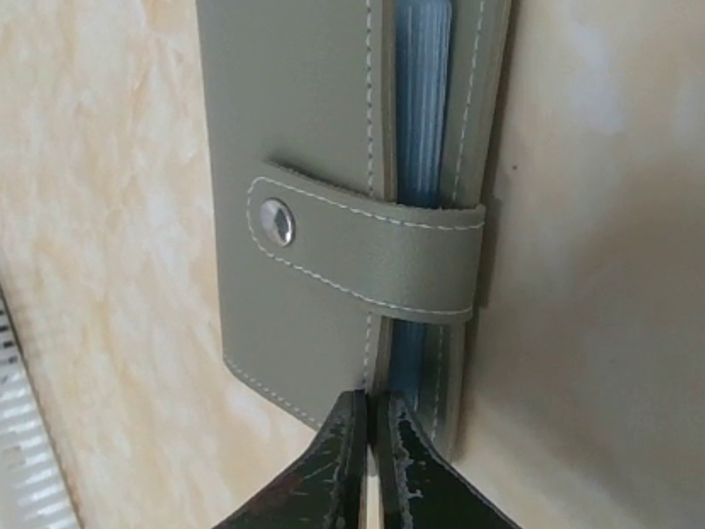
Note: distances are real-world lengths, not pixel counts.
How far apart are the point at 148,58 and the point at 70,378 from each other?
199mm

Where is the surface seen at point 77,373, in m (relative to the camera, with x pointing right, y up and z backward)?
(-0.134, -0.054, -0.364)

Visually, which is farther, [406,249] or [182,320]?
[182,320]

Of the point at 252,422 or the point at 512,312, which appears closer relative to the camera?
the point at 512,312

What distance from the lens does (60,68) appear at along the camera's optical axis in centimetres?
29.6

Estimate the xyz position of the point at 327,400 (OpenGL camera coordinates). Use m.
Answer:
(-0.005, -0.030, -0.159)

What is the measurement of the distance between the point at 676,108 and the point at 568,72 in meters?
0.020

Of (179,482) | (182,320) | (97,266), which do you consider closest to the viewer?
(182,320)

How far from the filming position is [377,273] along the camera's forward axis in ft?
0.431

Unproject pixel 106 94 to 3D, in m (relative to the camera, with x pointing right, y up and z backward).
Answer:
(-0.086, 0.059, -0.266)

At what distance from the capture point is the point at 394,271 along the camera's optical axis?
129 millimetres

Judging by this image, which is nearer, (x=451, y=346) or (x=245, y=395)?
(x=451, y=346)

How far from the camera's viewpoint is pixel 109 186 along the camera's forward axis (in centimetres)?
28.0

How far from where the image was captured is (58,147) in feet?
1.035

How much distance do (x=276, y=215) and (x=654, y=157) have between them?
7.4cm

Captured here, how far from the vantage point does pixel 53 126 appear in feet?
1.034

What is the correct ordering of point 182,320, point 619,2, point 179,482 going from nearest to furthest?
point 619,2 < point 182,320 < point 179,482

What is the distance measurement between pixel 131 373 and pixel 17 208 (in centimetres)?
13.4

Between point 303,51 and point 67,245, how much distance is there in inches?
9.11

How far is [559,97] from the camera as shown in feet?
0.396

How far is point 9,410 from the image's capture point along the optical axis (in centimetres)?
42.0

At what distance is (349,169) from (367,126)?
10 millimetres

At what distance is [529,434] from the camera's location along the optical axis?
13.9 centimetres
